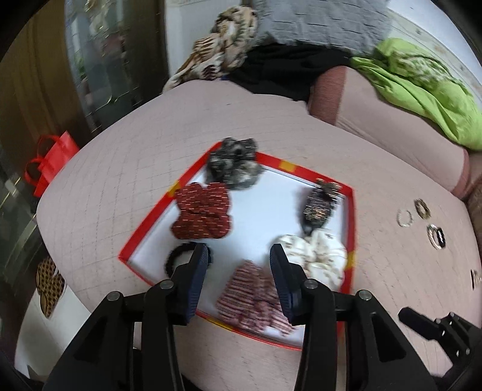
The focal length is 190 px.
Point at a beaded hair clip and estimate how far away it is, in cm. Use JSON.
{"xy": [319, 206], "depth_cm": 23.6}
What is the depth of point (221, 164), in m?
0.26
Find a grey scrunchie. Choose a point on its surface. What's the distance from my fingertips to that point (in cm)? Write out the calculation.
Where the fingertips would meet: pixel (239, 249), depth ≈ 13.1 cm
Grey scrunchie: pixel (233, 165), depth ≈ 27.3 cm
Forward = object depth - fingertip depth = 27.3 - 13.1 = 14.2 cm
Right of the fingertips ≈ -0.9 cm
Down from the fingertips ≈ -8.7 cm
Straight-line distance = √(forward² + right² + down²) = √(14.2² + (-0.9)² + (-8.7)²) = 16.7 cm
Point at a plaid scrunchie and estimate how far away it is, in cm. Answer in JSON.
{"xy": [253, 297], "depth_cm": 15.9}
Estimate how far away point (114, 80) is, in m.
0.61
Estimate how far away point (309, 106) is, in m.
0.57
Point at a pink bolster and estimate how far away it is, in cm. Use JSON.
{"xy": [376, 102], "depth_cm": 41.5}
